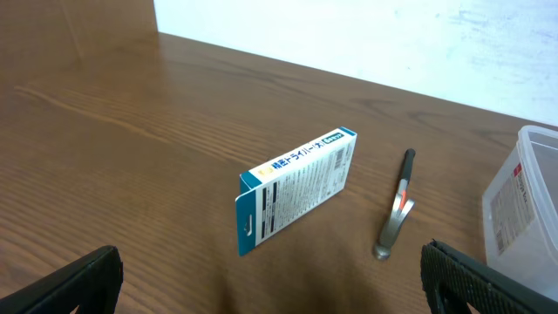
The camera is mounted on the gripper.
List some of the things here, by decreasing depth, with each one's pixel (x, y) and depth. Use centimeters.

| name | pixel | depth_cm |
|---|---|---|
| blue and white box | [275, 193] | 24.6 |
| clear plastic container | [520, 204] | 23.9 |

